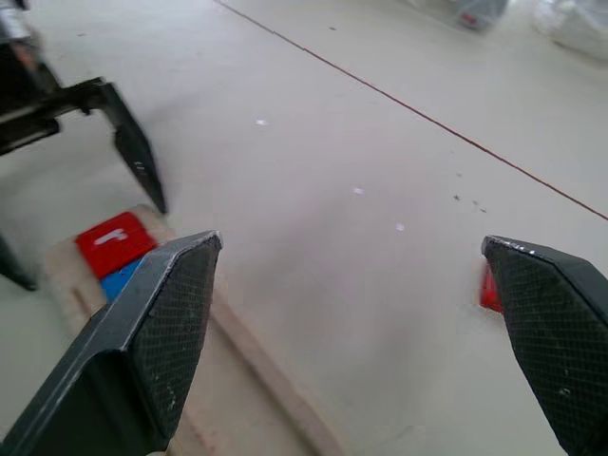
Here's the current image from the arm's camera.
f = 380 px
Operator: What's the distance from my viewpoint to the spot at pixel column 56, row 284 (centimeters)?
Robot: 18.8 centimeters
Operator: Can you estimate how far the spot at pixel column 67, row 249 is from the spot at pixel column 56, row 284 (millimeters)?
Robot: 20 millimeters
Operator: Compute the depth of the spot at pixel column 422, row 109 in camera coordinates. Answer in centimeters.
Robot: 29.9 centimeters
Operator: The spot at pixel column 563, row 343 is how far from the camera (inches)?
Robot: 2.7 inches
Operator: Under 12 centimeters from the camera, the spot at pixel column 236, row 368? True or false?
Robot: false
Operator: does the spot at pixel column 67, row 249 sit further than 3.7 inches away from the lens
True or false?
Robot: true
